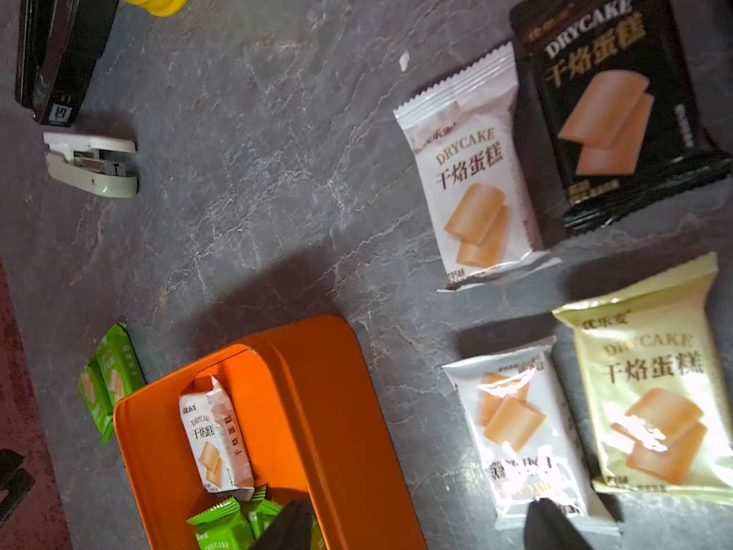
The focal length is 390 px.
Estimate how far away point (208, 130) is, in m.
0.268
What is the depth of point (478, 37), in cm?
16.7
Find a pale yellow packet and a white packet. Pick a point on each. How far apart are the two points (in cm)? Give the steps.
Pale yellow packet: at (647, 356), depth ~ 13.9 cm
White packet: at (506, 384), depth ~ 16.9 cm
Offset across the image ~ 4.6 cm
Depth offset = 16.9 - 13.9 = 3.0 cm
Distance = sqrt(offset across the image**2 + depth offset**2) = sqrt(4.6**2 + 3.0**2) = 5.5 cm
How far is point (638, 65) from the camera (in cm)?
12.7
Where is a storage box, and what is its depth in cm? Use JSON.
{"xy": [295, 379], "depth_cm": 18.4}
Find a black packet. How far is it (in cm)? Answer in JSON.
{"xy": [598, 23], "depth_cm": 13.1}
